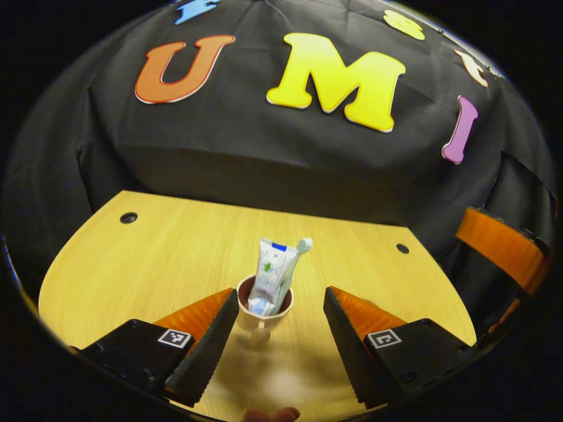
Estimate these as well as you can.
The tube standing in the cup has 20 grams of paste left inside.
Pixel 391,332 and pixel 418,145: which one is nearer to the camera? Answer in a sentence. I'd say pixel 391,332.
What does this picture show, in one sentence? It shows a gripper in front of a cup holding a toothpaste-like tube and a toothbrush on a wooden table, with colourful letters on a black cloth behind.
Along the viewing direction, how far away is pixel 235,235? Give it in cm. Round it. Tell me briefly. Depth: 40 centimeters.
Would you say the cup @ 265,321 or the desktop @ 177,258 is farther from the camera? Answer in a sentence. The more distant is the desktop.
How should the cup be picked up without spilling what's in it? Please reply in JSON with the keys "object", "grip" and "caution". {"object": "cup", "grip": "hold it gently by the handle or around the sides", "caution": "keep it upright so the things inside don't fall out"}
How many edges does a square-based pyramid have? A square-based pyramid has eight edges.
At what distance from the camera does pixel 335,145 appear? Give it in cm. Round it. Tell me briefly. 42 centimeters.
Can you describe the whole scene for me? A fisheye view shows a light wooden table with a cup on it holding a tube and a toothbrush, with black and orange gripper fingers reaching in from below. Behind the table hangs black fabric decorated with big colourful letters, including an orange U and a yellow M.
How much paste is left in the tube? 20 grams
